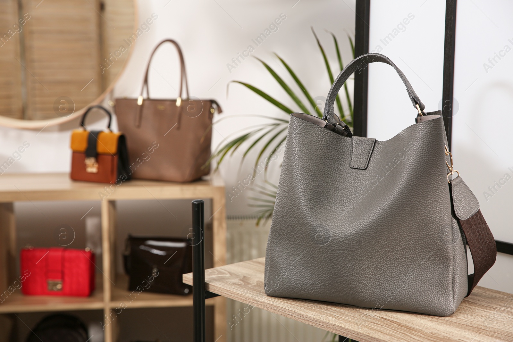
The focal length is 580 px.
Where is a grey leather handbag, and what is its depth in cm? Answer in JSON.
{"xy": [375, 215], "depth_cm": 92.4}
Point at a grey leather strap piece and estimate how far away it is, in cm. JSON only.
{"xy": [473, 230], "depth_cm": 93.7}
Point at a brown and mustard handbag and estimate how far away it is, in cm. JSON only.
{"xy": [99, 154], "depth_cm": 167.3}
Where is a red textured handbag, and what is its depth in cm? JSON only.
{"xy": [57, 271], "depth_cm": 169.8}
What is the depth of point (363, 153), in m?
0.948
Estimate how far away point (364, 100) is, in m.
1.221
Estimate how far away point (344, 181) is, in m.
0.959
